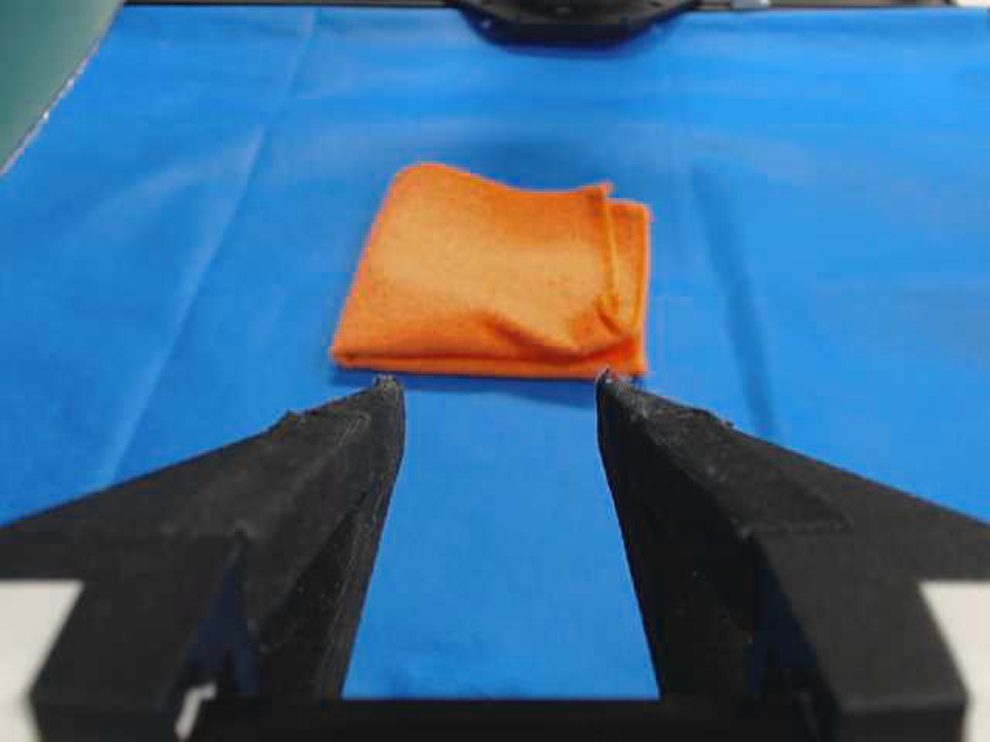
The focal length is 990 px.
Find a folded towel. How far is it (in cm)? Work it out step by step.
Position in the image: (492, 277)
Endpoints: (359, 267), (647, 278)
Span in pixels = √((647 - 359)² + (278 - 267)²) = 288 px
True span ≈ 14.5 cm
Distance = focal length × true span / span in pixels = 990 × 14.5 / 288 = 49.8 cm
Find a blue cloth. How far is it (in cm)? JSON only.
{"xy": [805, 232], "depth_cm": 54.9}
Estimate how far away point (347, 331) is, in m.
0.470
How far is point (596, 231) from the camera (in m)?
0.520
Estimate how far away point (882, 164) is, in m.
0.601
